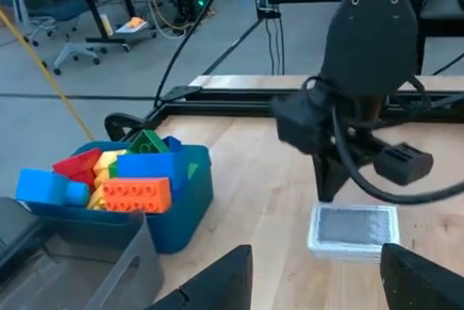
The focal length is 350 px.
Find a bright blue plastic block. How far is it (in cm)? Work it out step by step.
Pixel: (44, 186)
Opposite edges: (51, 203), (54, 173)
Size in pixels = sqrt((54 - 51)^2 + (203 - 173)^2) = 30 px
Real size: about 3.0 cm
Distance from the camera = focal length * real size / size in pixels = 350 * 3.0 / 30 = 35.0 cm
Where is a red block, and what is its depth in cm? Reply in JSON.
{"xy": [75, 166], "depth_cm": 39.5}
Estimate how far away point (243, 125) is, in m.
0.584
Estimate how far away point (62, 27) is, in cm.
434.1
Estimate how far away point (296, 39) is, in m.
3.281
